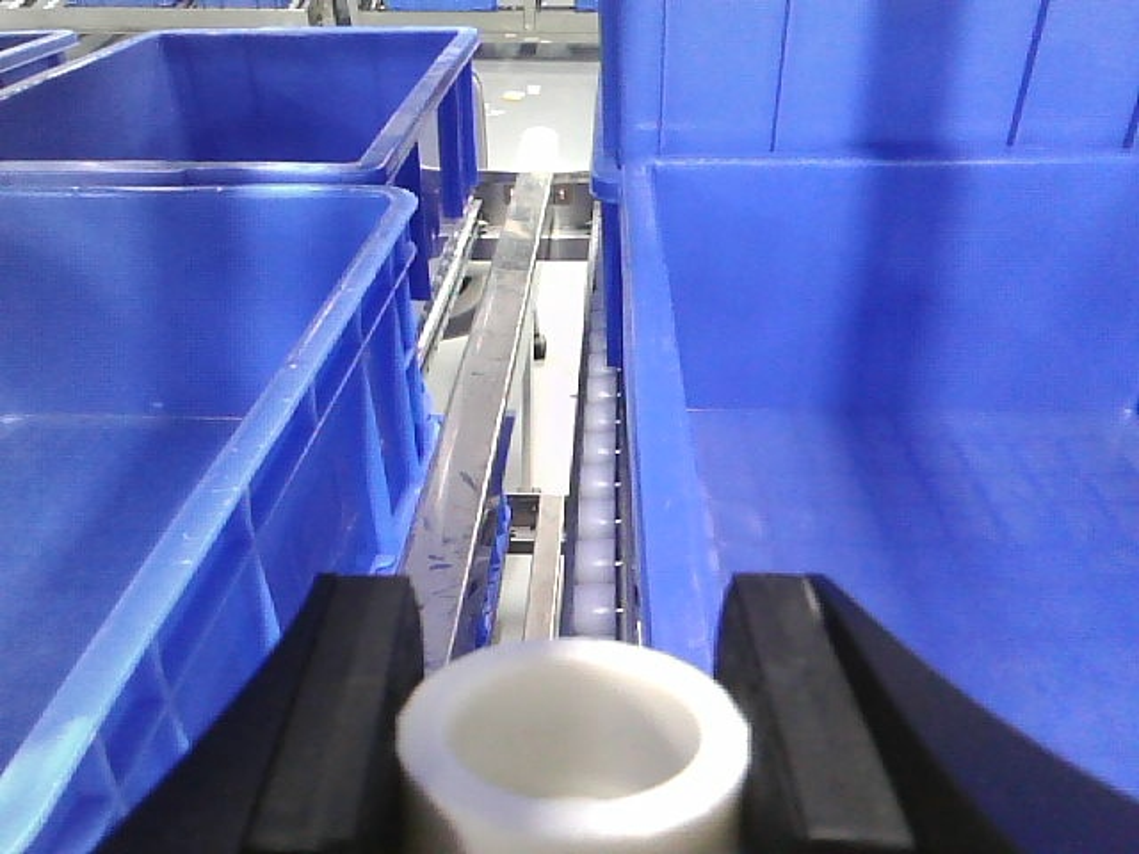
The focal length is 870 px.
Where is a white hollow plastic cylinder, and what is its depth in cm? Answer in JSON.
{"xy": [575, 746], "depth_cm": 10.0}
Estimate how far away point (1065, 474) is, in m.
0.499
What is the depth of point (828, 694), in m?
0.088
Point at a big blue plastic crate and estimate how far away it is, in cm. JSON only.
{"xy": [216, 427], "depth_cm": 56.5}
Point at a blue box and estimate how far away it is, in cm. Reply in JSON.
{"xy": [29, 52], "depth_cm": 91.3}
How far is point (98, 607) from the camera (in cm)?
44.2
